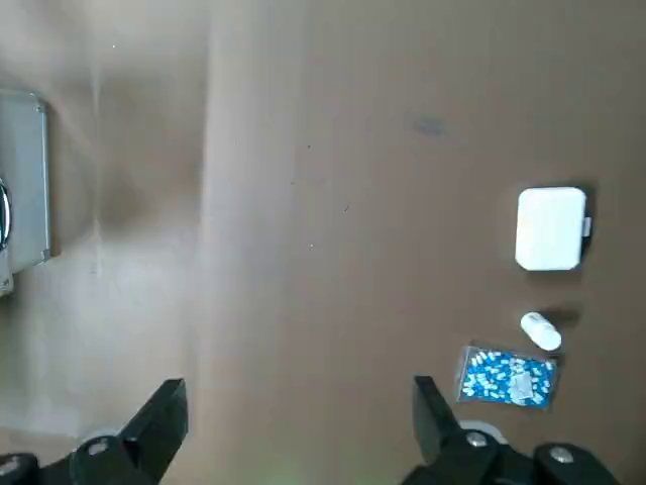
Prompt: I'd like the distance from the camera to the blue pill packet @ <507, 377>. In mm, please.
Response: 586 millimetres

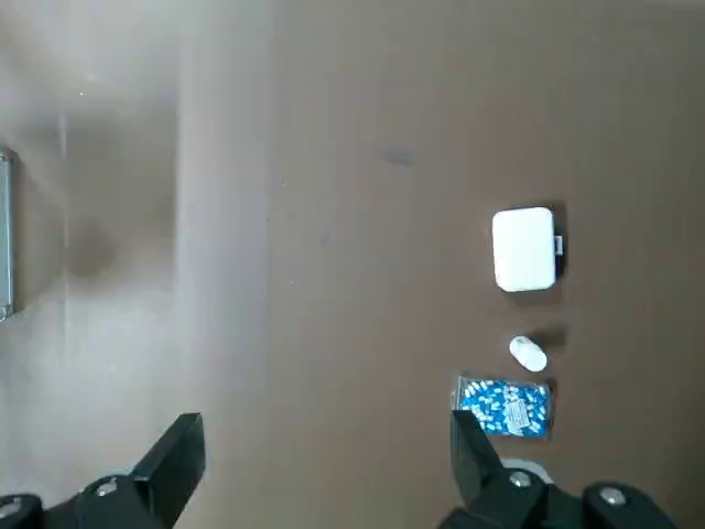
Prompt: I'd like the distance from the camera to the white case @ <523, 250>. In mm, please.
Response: 565 millimetres

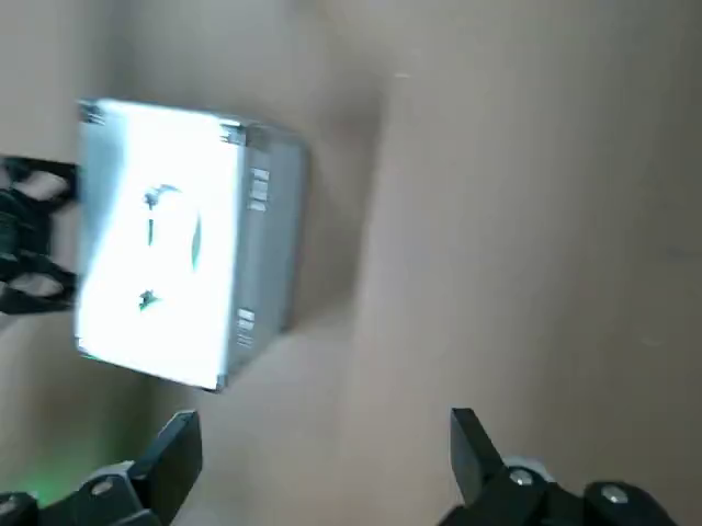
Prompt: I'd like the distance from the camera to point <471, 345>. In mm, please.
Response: 488 millimetres

